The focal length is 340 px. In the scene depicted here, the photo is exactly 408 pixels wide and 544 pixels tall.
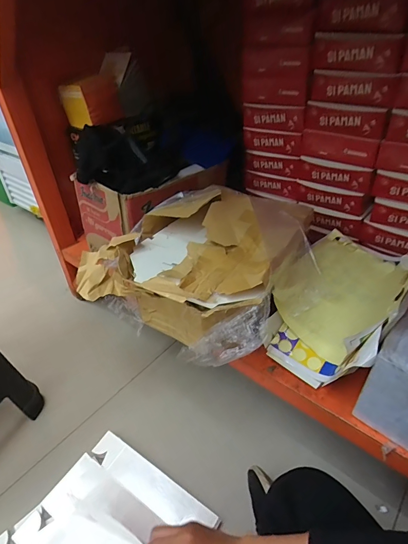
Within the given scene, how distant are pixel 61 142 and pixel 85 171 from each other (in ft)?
1.008

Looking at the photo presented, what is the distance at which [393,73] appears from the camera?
2.062 ft

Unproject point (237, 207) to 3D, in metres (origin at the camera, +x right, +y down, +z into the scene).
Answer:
(0.076, -0.145, 0.760)

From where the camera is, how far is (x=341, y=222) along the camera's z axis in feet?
2.832

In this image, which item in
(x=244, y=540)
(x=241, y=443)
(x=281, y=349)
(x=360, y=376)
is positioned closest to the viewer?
(x=244, y=540)

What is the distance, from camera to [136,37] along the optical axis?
921mm

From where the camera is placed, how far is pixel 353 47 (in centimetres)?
64.7

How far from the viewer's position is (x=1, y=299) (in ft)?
4.117

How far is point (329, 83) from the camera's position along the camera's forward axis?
0.709 meters

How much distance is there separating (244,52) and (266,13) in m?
0.088

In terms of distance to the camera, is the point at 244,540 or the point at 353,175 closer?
the point at 244,540

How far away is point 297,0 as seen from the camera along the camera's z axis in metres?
0.674

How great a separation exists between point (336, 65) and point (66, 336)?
3.046 ft

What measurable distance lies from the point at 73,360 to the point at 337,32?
0.953 meters

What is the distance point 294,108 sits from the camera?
31.05 inches

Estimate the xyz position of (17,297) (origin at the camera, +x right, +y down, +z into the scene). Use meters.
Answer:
(-0.680, 0.095, 1.228)

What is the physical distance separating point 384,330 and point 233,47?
72.6 centimetres

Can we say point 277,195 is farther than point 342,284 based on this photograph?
Yes

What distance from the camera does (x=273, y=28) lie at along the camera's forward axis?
0.727 m

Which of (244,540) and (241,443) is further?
(241,443)

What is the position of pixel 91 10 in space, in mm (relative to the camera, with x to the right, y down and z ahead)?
(-301, -701, 901)

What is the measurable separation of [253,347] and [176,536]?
278mm

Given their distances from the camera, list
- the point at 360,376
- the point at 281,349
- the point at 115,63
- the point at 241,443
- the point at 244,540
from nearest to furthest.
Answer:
the point at 244,540, the point at 360,376, the point at 281,349, the point at 241,443, the point at 115,63
